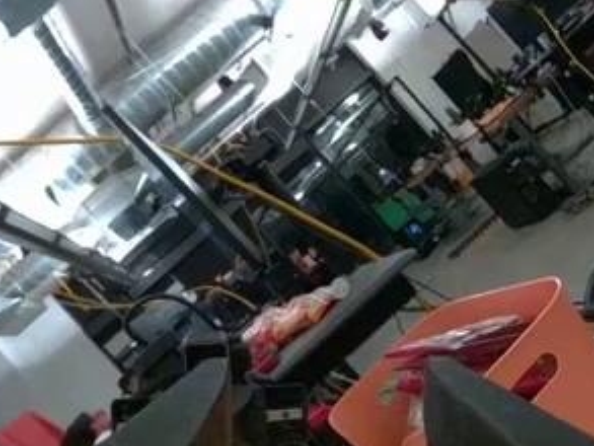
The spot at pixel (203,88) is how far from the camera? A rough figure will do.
~15 feet
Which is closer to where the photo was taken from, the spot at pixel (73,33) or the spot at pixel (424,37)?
The spot at pixel (73,33)
